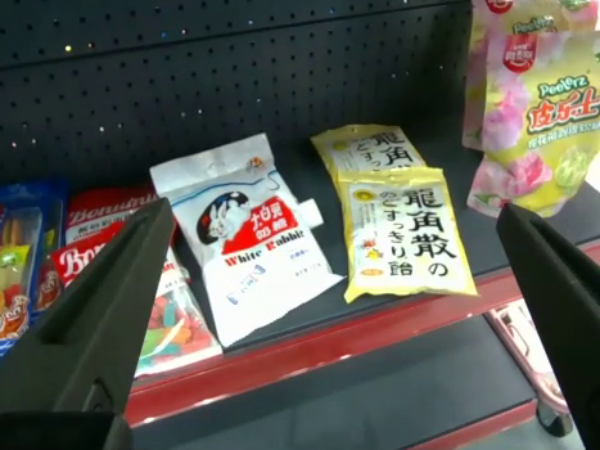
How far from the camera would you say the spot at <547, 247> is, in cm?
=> It's 10.4 cm away.
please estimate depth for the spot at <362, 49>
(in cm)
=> Maybe 53.8 cm.
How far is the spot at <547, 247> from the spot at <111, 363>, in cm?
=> That's roughly 10.4 cm.
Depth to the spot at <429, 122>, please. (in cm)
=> 62.8 cm.
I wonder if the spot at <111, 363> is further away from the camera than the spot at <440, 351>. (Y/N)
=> N
